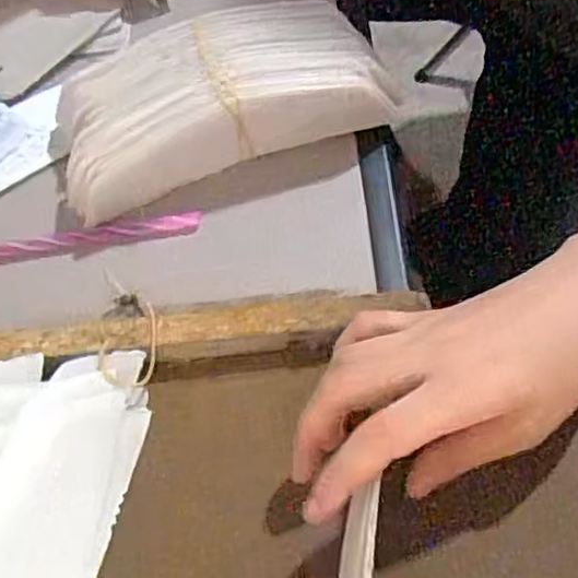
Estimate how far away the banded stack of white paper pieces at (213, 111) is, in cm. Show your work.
Edges: (66, 200), (396, 86)
Actual size ~ 19.8 cm
Size in pixels = sqrt((396 - 66)**2 + (200 - 86)**2) = 349 px
Focal length ~ 730 px
Depth = focal length * actual size / size in pixels = 730 * 19.8 / 349 = 41.4 cm
